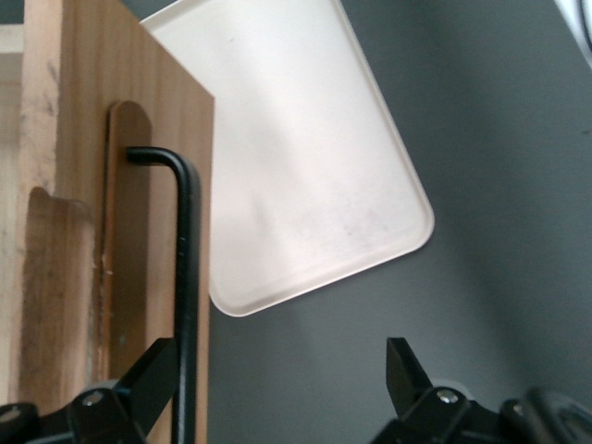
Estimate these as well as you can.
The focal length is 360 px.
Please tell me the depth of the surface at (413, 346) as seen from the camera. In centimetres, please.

39.6 centimeters.

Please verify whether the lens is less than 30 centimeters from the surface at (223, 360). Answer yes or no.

no

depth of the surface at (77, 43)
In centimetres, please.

Its depth is about 13.9 centimeters.

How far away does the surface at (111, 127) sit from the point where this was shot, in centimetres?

Its depth is about 15.4 centimeters.

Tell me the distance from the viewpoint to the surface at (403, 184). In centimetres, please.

40.1 centimeters, roughly.

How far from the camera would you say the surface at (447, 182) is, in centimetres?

39.3 centimeters from the camera.

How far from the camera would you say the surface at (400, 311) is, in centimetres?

Close to 39.9 centimeters.

